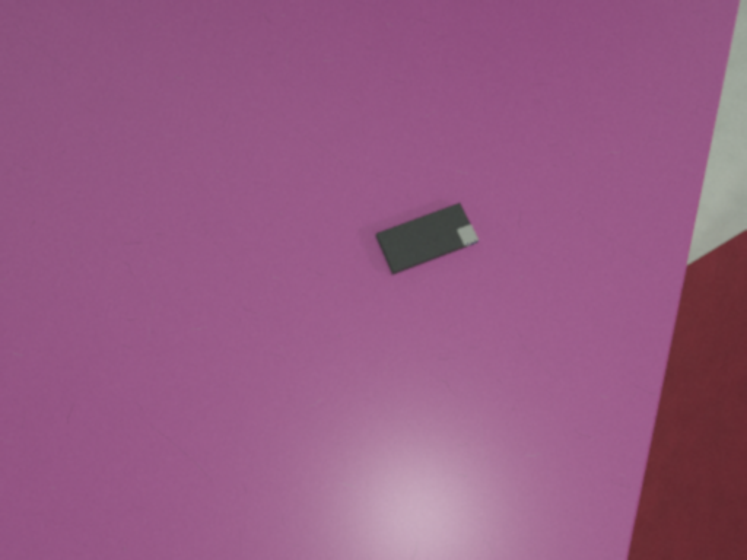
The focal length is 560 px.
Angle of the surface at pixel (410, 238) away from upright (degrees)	90 deg
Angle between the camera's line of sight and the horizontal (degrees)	72 deg
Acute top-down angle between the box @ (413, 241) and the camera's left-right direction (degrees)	22 deg
